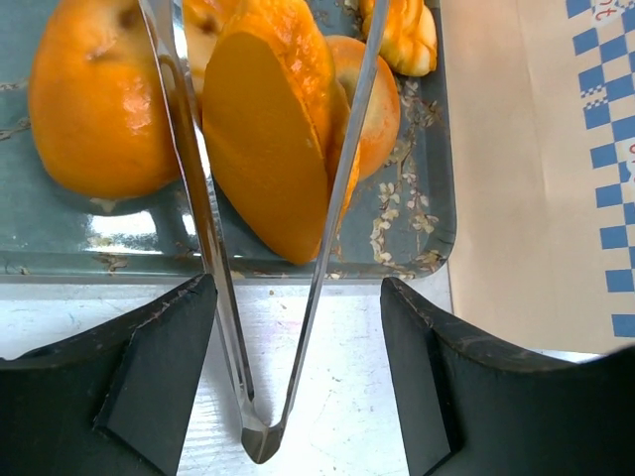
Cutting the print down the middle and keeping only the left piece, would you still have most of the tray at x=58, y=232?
Yes
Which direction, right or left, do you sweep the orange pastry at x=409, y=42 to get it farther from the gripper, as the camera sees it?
Right
